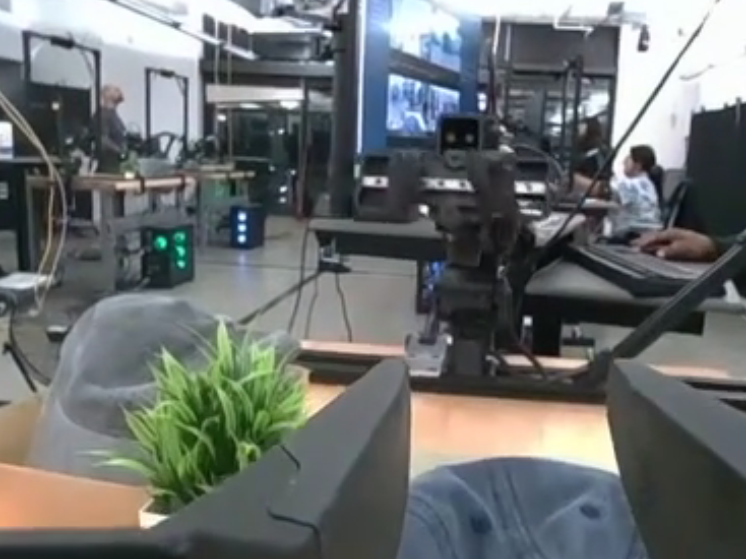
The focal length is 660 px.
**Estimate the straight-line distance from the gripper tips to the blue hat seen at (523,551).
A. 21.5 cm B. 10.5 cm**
A

